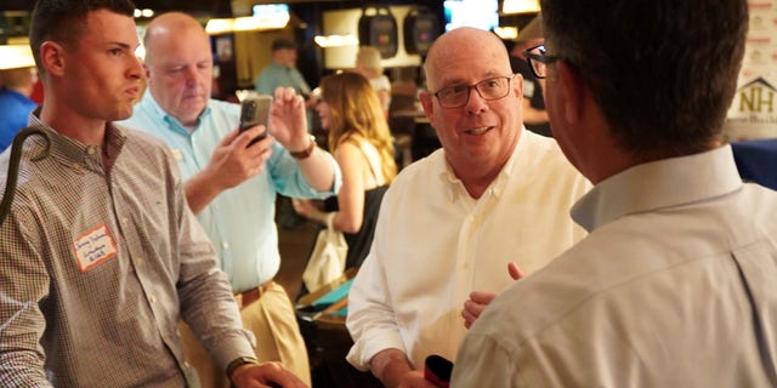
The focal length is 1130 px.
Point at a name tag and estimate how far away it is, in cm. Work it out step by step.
Location: (94, 247)
Opposite edges: (78, 263), (109, 232)
Span in the image = √((109 - 78)² + (263 - 232)²) = 44 px
Real span ≈ 8.5 cm
Depth = focal length · real span / span in the image = 1130 · 8.5 / 44 = 218.3 cm
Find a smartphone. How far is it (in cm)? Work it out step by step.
Location: (255, 114)
Opposite edges: (250, 144), (259, 95)
Span in the image = √((259 - 250)² + (144 - 95)²) = 50 px
Real span ≈ 12.6 cm
Depth = focal length · real span / span in the image = 1130 · 12.6 / 50 = 284.8 cm
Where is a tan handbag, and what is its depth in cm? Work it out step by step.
Location: (325, 257)
Opposite edges: (312, 291), (334, 214)
Span in the image = √((334 - 312)² + (291 - 214)²) = 80 px
Real span ≈ 27.5 cm
Depth = focal length · real span / span in the image = 1130 · 27.5 / 80 = 388.4 cm
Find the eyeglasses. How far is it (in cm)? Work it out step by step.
Location: (465, 91)
Opposite edges: (437, 100), (509, 84)
Span in the image = √((509 - 437)² + (100 - 84)²) = 74 px
Real span ≈ 14.5 cm
Depth = focal length · real span / span in the image = 1130 · 14.5 / 74 = 221.4 cm
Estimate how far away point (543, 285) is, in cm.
154.3
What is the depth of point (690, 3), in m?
1.515
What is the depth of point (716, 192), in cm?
156.8
